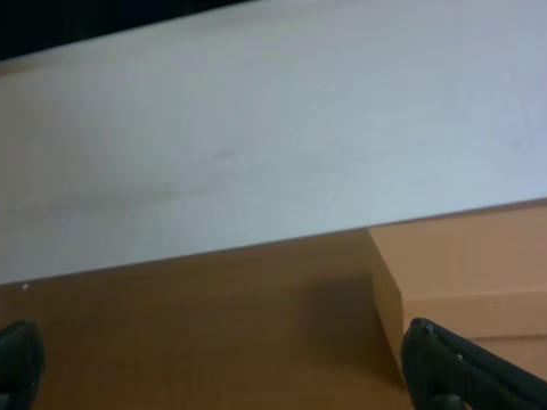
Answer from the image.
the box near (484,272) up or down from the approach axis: Down
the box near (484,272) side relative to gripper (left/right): Right
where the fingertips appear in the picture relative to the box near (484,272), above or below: Below
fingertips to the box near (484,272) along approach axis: 0.17m
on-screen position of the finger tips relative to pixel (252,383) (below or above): Above
